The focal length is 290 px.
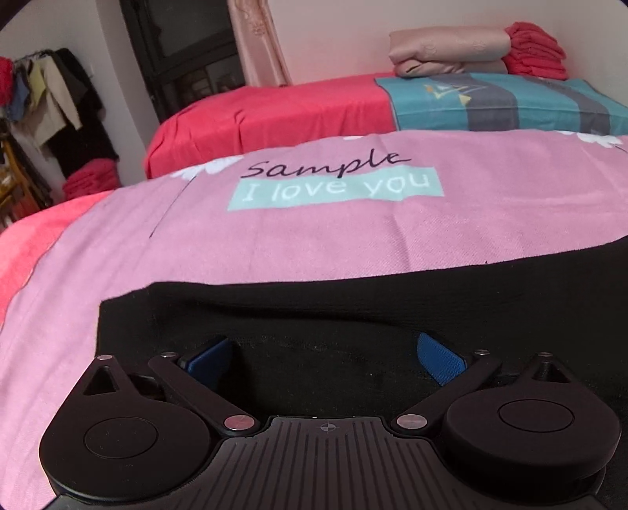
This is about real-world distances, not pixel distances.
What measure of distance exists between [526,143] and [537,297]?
235 millimetres

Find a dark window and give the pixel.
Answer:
(185, 43)

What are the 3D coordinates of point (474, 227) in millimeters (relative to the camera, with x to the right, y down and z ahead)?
(111, -29, 198)

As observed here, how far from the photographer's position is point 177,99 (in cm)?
151.6

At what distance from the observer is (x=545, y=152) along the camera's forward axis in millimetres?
245

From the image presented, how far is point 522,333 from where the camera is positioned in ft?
0.422

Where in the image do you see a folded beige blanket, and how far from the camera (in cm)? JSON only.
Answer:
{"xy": [448, 53], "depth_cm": 76.7}

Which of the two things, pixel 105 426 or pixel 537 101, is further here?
pixel 537 101

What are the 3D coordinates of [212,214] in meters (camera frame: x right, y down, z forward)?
(-0.108, -0.049, 0.262)

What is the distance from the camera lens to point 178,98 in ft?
4.946

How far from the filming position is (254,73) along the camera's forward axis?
1.175 m

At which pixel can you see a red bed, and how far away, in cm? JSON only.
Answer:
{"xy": [275, 114], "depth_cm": 73.0}

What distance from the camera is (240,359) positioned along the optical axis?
133 millimetres

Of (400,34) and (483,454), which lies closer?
(483,454)

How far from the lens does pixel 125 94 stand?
1.215 metres

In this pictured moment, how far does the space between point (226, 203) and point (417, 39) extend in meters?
1.015

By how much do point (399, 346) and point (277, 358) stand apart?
0.193 ft

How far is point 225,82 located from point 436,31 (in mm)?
1228

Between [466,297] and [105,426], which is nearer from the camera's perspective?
[105,426]

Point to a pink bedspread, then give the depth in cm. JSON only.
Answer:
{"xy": [314, 235], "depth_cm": 22.2}

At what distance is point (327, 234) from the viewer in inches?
8.71
